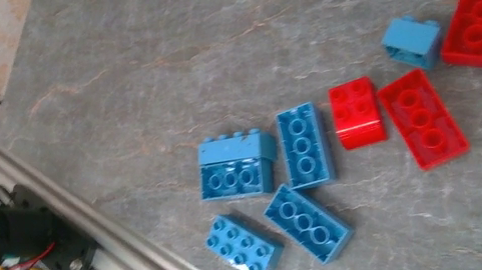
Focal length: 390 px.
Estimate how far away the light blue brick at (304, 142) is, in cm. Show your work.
Real size ≈ 6.5 cm
Edge pixels: (297, 107), (314, 186)
Size in pixels = √((314 − 297)² + (186 − 107)²) = 81 px
Depth = focal length × real size ÷ size in pixels = 390 × 6.5 ÷ 81 = 31.3 cm
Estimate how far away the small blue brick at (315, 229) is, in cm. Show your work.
Real size ≈ 6.7 cm
Edge pixels: (273, 199), (341, 248)
Size in pixels = √((341 − 273)² + (248 − 199)²) = 84 px
Depth = focal length × real size ÷ size in pixels = 390 × 6.7 ÷ 84 = 31.1 cm
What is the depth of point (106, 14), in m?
0.504
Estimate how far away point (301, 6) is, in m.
0.347
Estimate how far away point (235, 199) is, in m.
0.363
